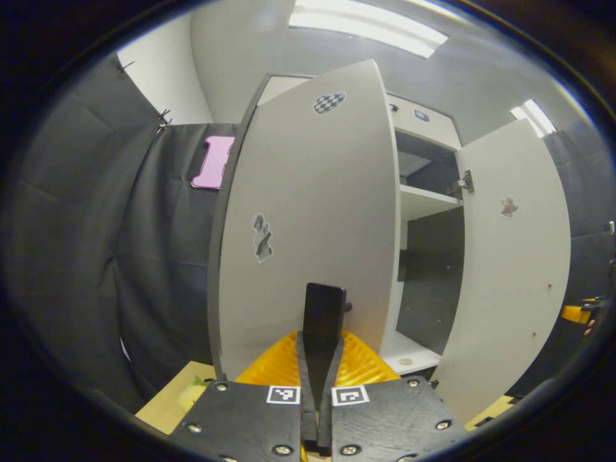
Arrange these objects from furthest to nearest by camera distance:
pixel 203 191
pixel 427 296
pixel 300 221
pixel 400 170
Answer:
pixel 203 191
pixel 400 170
pixel 427 296
pixel 300 221

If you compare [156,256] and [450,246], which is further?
[156,256]

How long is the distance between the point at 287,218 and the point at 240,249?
0.093 metres

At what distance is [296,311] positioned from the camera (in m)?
0.193

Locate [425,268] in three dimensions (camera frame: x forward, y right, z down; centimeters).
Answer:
(52.0, 34.4, 12.4)

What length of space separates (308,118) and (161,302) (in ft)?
2.865

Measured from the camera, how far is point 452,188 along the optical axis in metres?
0.425

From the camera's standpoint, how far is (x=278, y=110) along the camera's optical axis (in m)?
0.293

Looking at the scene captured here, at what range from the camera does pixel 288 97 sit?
0.942 feet

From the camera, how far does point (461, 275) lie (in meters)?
0.373

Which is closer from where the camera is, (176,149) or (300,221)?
(300,221)

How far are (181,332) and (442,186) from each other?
110.1 centimetres

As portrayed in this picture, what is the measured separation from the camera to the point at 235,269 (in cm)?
26.9

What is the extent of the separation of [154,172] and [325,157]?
94.5 centimetres

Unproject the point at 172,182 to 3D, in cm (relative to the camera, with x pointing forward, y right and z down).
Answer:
(75.2, -60.7, -24.8)

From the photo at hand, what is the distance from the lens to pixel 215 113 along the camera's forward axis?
240.5 centimetres

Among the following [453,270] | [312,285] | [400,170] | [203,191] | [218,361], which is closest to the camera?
[312,285]

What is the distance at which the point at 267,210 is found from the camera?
248 mm

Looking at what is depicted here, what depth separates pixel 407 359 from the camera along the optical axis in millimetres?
396

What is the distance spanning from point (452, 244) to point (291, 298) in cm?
43.9

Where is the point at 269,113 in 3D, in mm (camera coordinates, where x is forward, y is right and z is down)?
(310, -72, -242)

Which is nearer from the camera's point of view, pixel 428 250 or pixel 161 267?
pixel 428 250

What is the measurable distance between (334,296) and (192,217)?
0.784 m
